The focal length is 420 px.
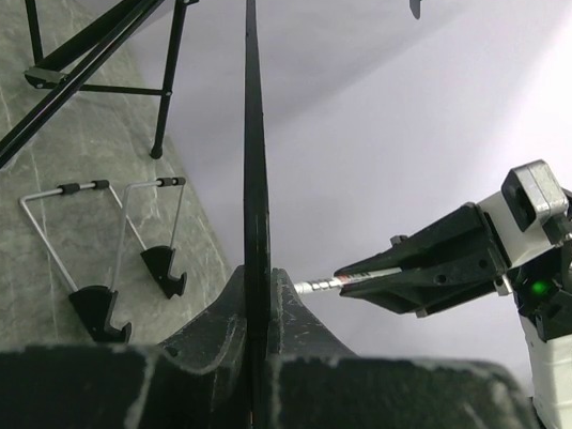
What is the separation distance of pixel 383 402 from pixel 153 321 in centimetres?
50.6

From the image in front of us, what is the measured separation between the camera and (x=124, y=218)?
52.4 cm

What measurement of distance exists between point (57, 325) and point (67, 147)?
0.753ft

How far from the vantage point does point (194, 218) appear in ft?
2.455

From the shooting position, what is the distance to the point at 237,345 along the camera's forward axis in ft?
0.261

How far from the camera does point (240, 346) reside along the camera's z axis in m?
0.079

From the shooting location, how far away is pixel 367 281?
13.36 inches

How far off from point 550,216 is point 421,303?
0.120 m

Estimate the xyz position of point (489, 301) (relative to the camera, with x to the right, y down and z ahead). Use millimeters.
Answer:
(377, 161, 771)

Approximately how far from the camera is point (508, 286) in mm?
324

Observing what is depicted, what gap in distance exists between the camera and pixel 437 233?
34.4cm

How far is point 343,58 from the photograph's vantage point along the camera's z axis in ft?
2.602

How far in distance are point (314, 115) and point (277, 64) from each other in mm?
122

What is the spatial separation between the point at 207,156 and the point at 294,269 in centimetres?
28.3

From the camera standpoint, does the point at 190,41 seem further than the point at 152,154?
Yes

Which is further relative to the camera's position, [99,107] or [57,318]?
[99,107]

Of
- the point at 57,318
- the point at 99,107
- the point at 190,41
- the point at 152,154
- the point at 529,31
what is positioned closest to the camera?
the point at 57,318

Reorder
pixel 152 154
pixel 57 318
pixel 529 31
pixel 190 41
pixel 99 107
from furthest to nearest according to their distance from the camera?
1. pixel 190 41
2. pixel 529 31
3. pixel 152 154
4. pixel 99 107
5. pixel 57 318

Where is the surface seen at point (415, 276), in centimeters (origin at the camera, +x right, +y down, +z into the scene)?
(10.4, 5.0, 33.5)

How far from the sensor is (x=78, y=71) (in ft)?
1.141

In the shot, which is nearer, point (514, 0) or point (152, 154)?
point (152, 154)

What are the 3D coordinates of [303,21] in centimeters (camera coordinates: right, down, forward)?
(3.2, -36.5, 80.1)

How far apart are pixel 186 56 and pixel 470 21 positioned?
21.18 inches
